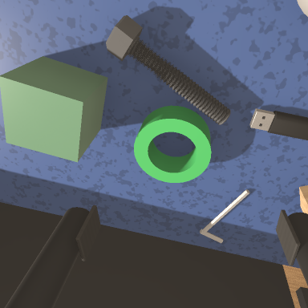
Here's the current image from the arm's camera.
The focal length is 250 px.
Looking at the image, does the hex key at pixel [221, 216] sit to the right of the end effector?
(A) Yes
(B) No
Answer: A
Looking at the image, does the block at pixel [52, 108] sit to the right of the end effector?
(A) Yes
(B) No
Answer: B
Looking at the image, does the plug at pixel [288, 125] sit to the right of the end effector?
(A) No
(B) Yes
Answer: B
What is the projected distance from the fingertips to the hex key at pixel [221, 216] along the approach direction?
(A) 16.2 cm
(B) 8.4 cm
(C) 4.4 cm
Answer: B
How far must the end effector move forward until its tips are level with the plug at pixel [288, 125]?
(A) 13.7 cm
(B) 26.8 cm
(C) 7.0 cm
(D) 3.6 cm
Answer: C
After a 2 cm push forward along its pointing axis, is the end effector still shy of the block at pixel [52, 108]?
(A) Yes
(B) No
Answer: A
